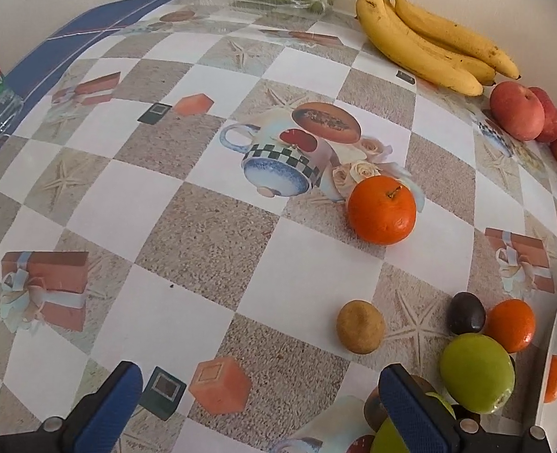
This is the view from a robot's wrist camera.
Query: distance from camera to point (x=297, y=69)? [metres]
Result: It's about 0.234 metres away.
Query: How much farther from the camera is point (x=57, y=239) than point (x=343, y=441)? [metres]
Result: Roughly 0.038 metres.
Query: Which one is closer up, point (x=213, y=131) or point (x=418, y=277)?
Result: Point (x=418, y=277) sits closer.
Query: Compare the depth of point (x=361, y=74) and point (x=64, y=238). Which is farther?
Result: Point (x=361, y=74) lies farther out.
